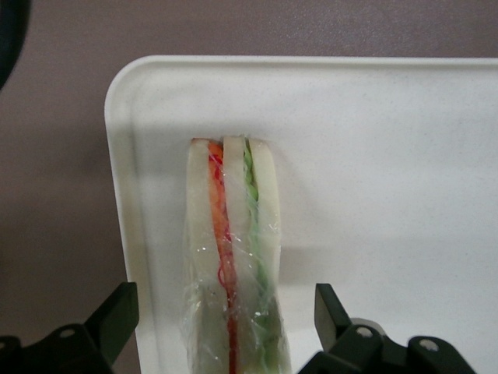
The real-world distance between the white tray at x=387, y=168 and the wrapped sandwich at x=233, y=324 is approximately 5.1 inches.
